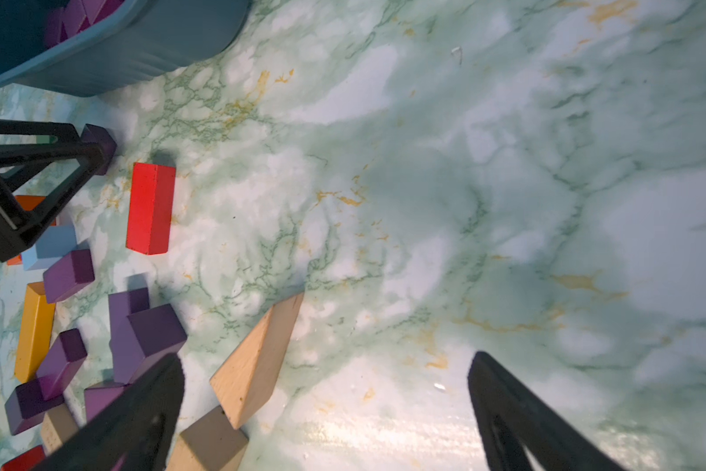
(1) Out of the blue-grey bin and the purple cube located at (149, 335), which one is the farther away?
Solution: purple cube
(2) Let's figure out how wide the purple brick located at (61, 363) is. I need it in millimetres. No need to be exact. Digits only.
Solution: 32
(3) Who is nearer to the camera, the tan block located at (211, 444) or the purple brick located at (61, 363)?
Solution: tan block
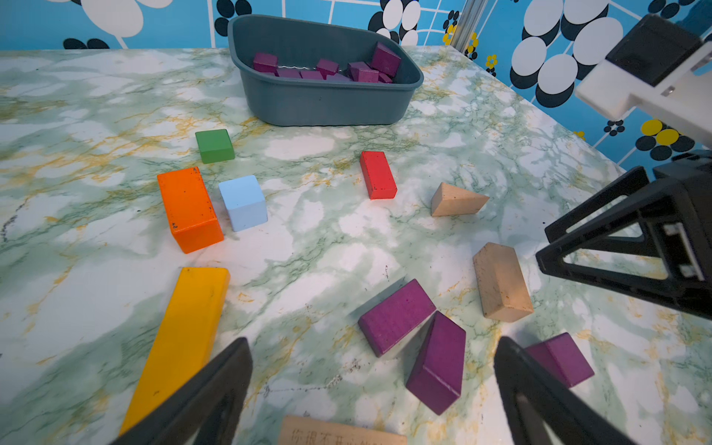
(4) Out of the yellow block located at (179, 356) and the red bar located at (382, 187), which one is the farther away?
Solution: red bar
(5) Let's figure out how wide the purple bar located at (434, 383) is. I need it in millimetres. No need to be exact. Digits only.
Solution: 33
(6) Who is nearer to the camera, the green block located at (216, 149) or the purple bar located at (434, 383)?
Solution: purple bar
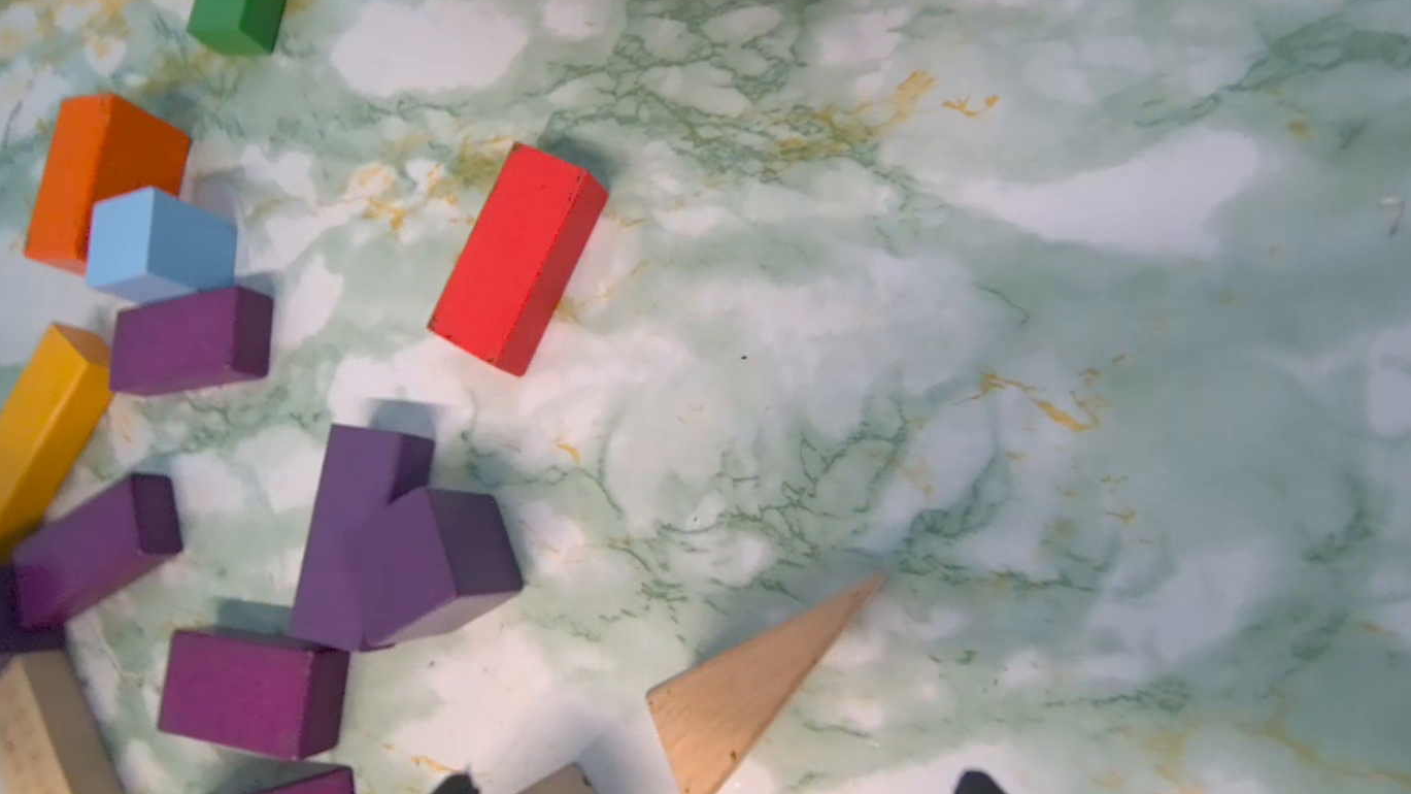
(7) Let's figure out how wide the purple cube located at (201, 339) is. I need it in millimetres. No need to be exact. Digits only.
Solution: 31
